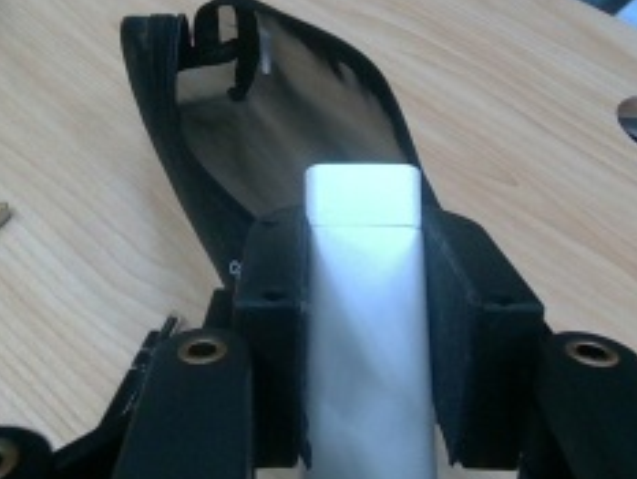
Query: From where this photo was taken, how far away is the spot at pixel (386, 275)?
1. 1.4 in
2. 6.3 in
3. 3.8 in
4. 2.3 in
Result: 3. 3.8 in
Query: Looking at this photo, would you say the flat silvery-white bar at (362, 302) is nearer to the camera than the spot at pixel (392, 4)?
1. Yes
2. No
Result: 1. Yes
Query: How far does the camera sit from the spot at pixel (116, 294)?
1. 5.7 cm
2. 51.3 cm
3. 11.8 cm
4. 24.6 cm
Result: 4. 24.6 cm
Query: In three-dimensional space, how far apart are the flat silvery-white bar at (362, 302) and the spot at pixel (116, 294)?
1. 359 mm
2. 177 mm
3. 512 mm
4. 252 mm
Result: 2. 177 mm
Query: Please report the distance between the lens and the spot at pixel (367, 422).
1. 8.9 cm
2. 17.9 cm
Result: 1. 8.9 cm
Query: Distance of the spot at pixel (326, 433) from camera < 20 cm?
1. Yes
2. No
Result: 1. Yes
